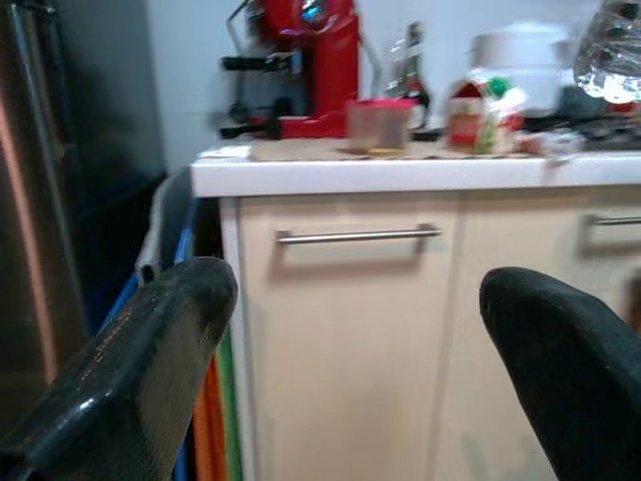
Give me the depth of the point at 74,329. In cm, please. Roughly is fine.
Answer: Roughly 45 centimeters.
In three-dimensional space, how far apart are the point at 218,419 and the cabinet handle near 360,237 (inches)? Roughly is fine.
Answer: Approximately 12 inches.
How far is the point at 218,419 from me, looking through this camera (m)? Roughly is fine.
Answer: Around 0.54 meters.
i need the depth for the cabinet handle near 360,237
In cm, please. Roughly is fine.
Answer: 50 centimeters or so.
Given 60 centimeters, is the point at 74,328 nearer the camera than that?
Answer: yes
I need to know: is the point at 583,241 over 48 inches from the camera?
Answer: no
